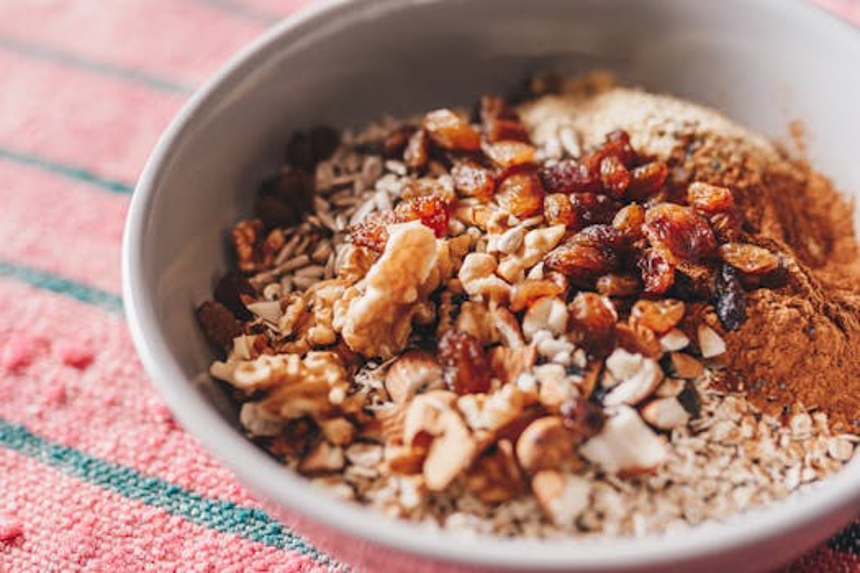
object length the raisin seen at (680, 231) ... 14 millimeters.
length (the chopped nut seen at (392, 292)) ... 25 millimeters.
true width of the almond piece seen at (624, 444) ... 11 millimeters.
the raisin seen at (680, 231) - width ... 8 millimeters.
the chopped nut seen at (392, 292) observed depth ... 255 millimeters.
